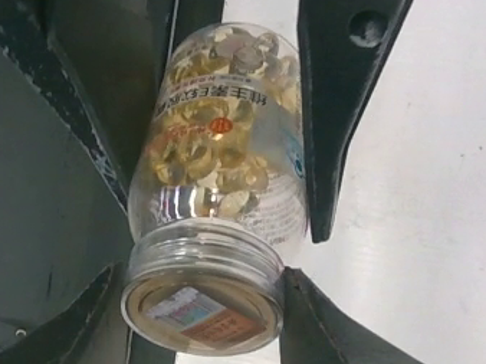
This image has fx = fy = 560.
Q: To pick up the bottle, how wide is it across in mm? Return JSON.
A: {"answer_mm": 47}
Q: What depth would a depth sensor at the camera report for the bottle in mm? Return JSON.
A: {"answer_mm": 136}
